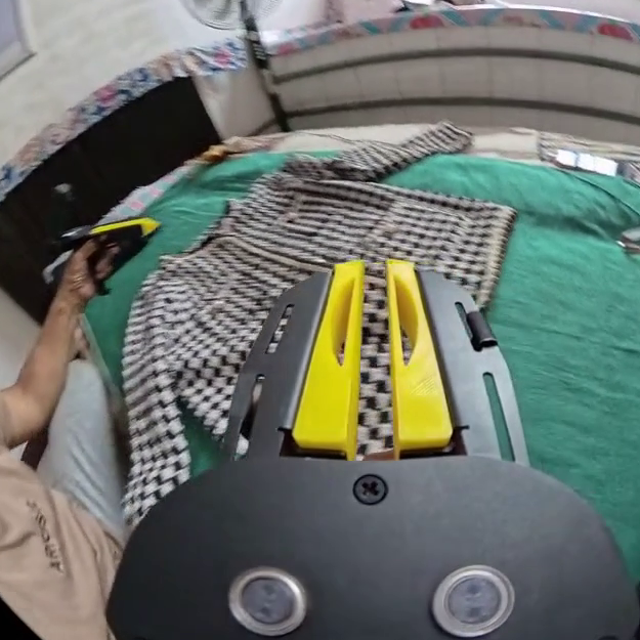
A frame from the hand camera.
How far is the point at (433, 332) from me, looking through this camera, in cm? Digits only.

8.2

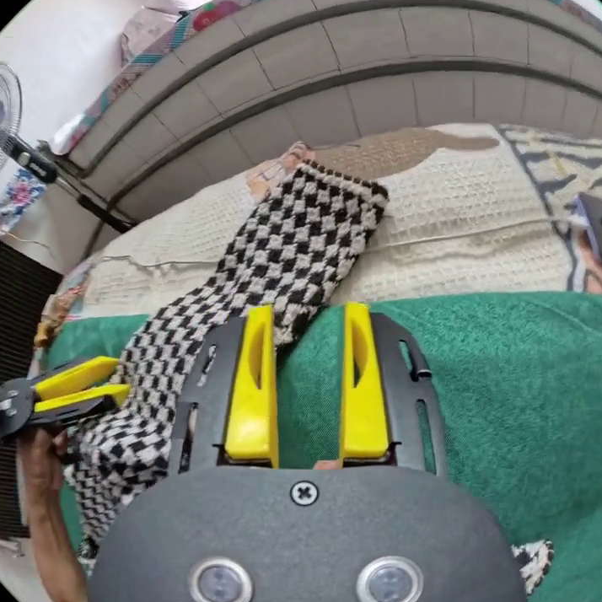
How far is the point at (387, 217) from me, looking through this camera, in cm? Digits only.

22.3

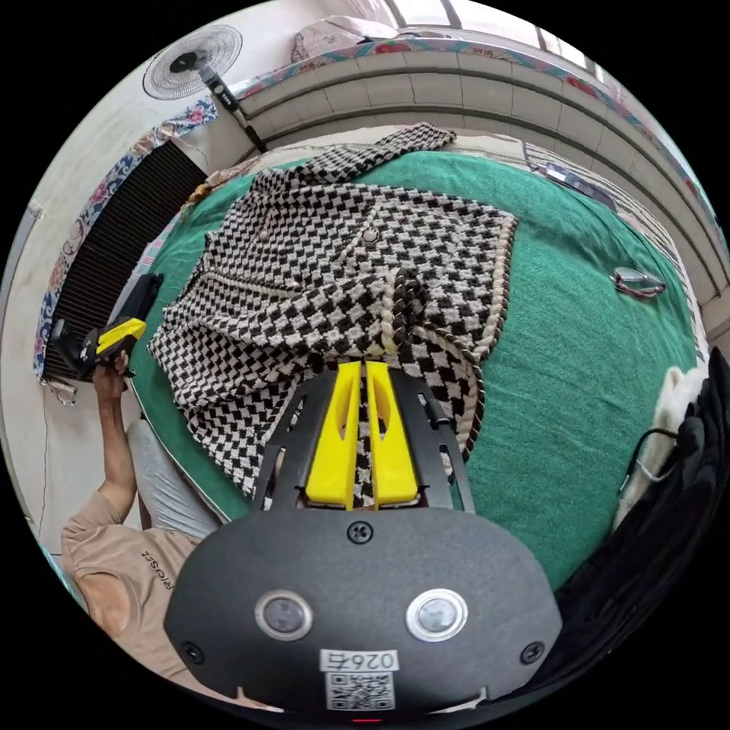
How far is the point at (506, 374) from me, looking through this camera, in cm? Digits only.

20.3

